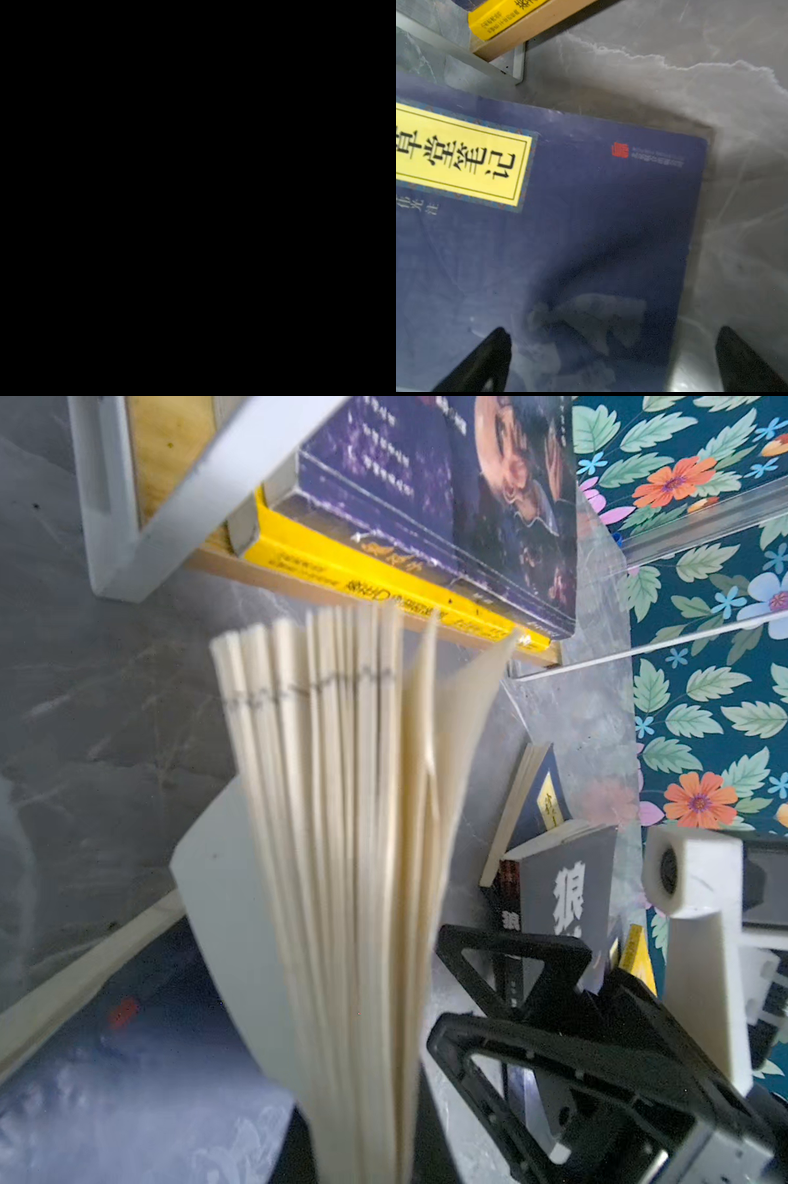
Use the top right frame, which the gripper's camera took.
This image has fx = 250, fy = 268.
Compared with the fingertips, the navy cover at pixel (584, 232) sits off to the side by 9 millimeters to the left.
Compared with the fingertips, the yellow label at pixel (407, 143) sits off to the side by 85 millimeters to the left.
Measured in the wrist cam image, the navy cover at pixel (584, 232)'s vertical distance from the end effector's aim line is 23 millimeters up.
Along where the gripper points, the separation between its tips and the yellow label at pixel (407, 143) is 45 millimeters.
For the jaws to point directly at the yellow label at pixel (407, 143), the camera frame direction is up.
